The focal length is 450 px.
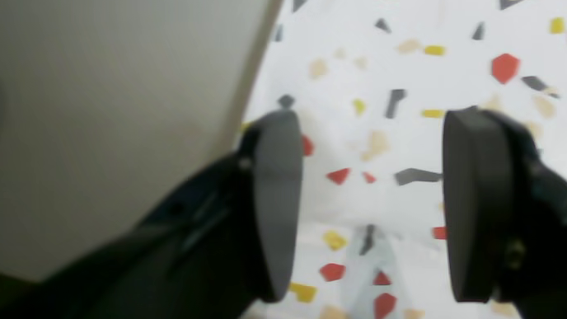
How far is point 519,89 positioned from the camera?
0.584 ft

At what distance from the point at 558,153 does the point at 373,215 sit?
8.1 cm

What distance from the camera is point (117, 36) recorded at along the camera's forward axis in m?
0.260

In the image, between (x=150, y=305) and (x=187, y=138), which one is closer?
(x=150, y=305)

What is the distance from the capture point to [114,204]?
0.231 metres

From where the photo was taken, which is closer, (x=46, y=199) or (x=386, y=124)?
(x=386, y=124)

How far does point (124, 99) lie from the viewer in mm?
247

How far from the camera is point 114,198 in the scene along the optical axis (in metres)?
0.232

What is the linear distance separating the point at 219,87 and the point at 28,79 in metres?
0.109

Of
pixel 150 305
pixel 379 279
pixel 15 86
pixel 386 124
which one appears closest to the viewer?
pixel 150 305

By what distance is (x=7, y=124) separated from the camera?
0.872 feet

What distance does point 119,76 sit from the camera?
0.252 m

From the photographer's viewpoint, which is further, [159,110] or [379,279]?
[159,110]

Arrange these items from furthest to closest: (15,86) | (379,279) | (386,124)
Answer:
1. (15,86)
2. (386,124)
3. (379,279)

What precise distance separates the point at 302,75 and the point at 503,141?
5.15 inches

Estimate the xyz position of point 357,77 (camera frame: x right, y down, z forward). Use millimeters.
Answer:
(34, -37, 202)

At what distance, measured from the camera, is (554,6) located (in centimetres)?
18.2

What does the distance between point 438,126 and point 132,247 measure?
14.5 centimetres

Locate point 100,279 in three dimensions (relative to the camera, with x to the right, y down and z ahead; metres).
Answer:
(-0.025, 0.017, 0.069)

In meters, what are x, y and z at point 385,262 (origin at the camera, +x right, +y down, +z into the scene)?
(0.041, 0.041, 0.173)

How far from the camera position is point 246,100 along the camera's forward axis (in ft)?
0.734

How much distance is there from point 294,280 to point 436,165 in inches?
2.94
